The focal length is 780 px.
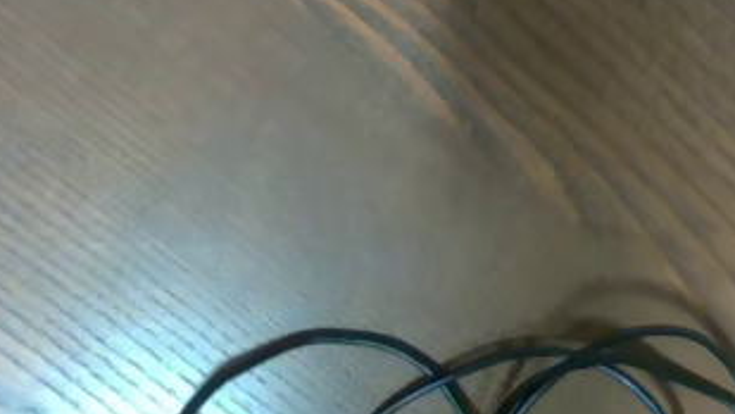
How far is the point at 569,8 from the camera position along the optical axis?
31.7 cm

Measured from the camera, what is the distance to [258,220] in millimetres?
315

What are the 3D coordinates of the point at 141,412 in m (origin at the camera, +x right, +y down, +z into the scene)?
(-0.088, 0.081, 0.315)

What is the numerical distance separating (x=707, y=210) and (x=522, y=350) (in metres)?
0.10

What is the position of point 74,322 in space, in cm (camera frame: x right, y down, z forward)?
(-11.1, 4.5, 31.4)

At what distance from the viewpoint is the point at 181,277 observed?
315 millimetres

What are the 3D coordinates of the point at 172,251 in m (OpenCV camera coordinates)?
(-0.075, 0.018, 0.315)

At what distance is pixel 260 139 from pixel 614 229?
150mm

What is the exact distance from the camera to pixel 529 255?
0.32 meters

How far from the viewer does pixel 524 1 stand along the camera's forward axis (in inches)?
12.48

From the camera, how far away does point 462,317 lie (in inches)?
12.46

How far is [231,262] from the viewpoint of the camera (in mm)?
315

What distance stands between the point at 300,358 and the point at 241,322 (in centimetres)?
2.7

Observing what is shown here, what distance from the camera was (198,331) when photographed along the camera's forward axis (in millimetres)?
315

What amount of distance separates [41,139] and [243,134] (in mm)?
74

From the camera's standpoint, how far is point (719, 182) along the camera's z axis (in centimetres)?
31.8

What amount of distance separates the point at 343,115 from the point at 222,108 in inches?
1.83

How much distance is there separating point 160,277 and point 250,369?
0.165 ft
